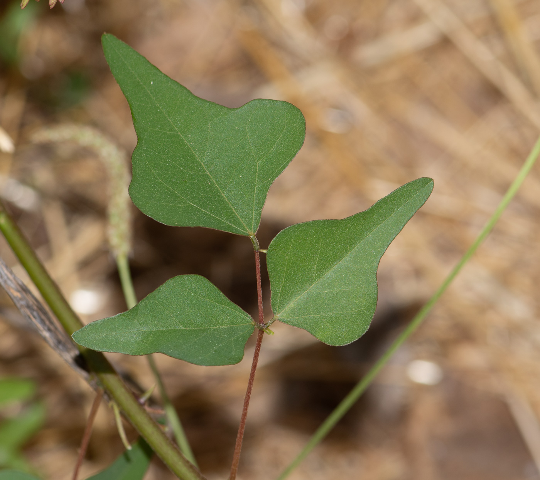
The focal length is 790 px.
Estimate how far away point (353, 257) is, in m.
0.138
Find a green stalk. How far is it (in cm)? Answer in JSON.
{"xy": [158, 378], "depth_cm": 16.9}
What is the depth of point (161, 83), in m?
0.134
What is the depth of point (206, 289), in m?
0.137
